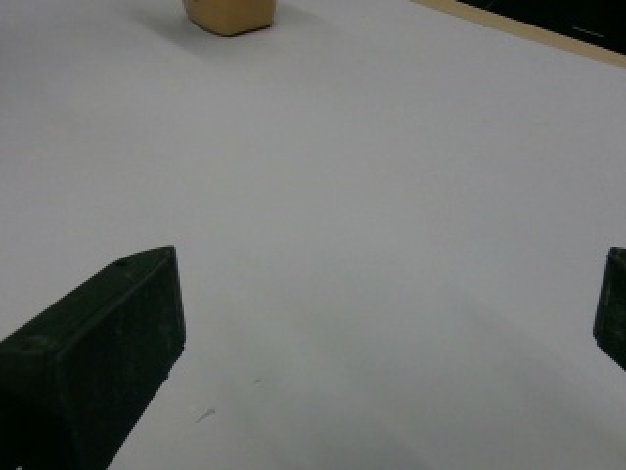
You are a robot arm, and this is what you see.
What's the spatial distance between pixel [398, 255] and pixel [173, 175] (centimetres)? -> 12.4
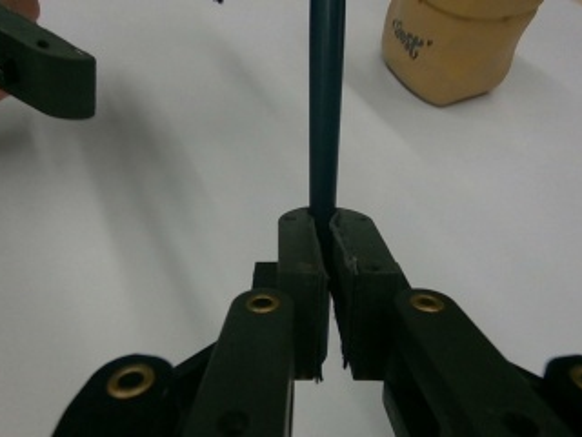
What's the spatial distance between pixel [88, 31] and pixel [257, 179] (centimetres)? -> 20.6
